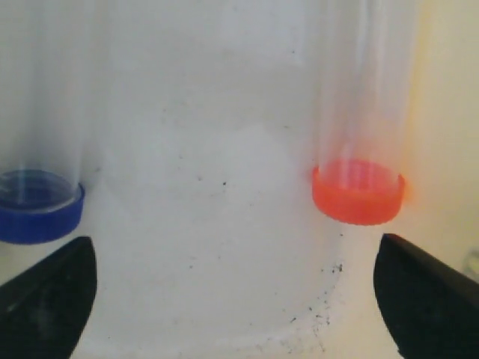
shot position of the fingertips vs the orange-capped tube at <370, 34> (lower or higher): lower
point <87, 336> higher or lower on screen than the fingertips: lower
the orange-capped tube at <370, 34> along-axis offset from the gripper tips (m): 0.038
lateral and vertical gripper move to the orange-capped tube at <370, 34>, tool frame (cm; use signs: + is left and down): (-4.8, -6.9)
